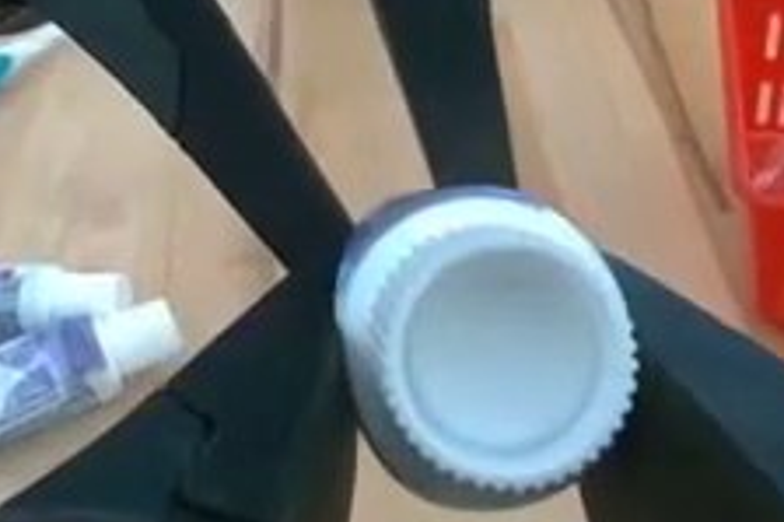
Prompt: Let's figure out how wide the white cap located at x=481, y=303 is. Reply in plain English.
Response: The white cap located at x=481, y=303 measures 2.1 cm across.

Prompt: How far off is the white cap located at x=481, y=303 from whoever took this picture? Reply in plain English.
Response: Relative to the camera, the white cap located at x=481, y=303 sits at a depth of 8.3 cm.

